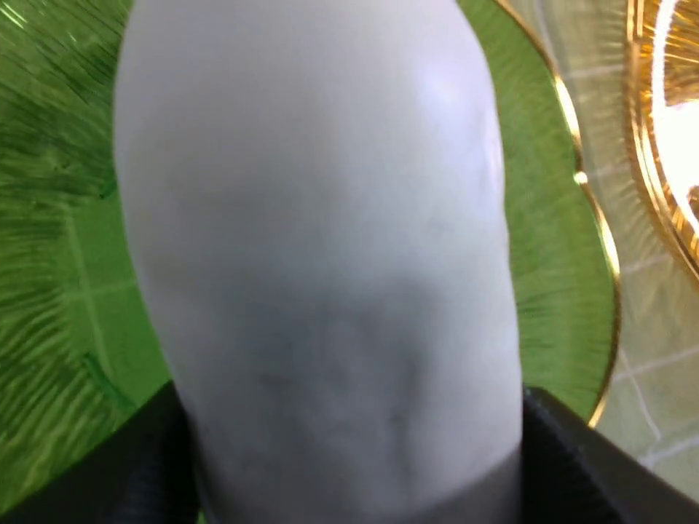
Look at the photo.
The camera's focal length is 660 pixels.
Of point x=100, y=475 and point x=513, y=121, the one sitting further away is point x=513, y=121.
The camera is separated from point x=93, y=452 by 9.0 cm.
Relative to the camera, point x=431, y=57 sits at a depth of 7.4 cm.
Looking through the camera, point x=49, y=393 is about 20.8 cm away.
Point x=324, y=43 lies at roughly 7.1 cm from the camera.
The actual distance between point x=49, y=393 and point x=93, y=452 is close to 13.4 cm.
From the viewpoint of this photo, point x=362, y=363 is 8.1 cm away.
